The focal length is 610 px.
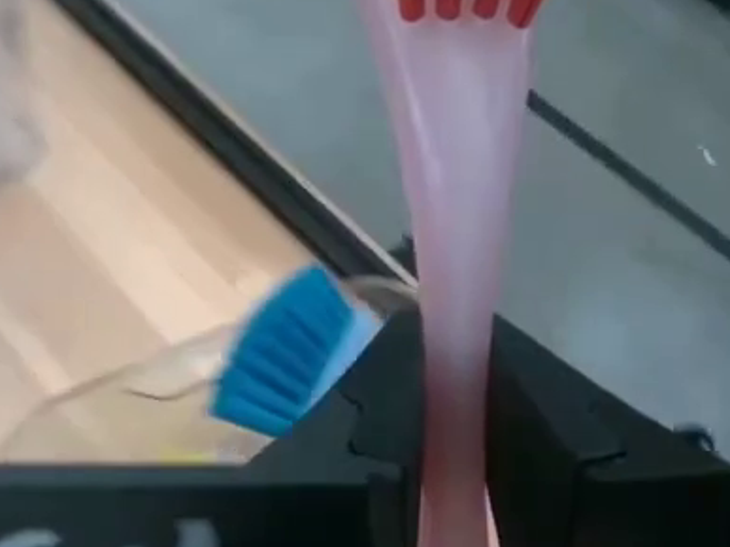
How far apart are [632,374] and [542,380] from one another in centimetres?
146.6

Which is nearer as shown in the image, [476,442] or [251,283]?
[476,442]

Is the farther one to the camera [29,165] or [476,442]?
[29,165]

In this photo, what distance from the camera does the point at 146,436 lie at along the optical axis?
322mm

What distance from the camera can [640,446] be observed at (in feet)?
0.204

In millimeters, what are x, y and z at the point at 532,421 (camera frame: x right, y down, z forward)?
(20, 17, 72)

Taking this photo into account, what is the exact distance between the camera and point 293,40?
1.800m

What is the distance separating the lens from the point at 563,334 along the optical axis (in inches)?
56.07

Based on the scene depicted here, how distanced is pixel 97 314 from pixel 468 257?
30.7 cm

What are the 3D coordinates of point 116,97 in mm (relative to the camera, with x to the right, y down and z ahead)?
(-178, -127, 439)

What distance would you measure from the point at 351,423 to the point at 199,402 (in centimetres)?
28.8

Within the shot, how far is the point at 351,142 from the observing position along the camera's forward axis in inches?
64.15

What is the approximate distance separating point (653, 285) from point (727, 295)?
21.6 cm

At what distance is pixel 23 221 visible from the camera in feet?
1.224

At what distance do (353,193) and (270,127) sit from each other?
29.5cm

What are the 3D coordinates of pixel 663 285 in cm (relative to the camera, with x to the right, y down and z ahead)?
(76.8, 3.1, 155.6)

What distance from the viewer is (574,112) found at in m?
1.842

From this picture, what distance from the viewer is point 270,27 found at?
1.819 metres

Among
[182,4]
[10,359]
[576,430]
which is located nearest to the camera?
[576,430]

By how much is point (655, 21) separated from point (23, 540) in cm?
262.1

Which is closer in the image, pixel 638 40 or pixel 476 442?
pixel 476 442

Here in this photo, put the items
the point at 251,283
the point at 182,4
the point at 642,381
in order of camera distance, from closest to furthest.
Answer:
the point at 251,283, the point at 642,381, the point at 182,4

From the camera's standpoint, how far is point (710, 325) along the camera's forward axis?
1.516 meters
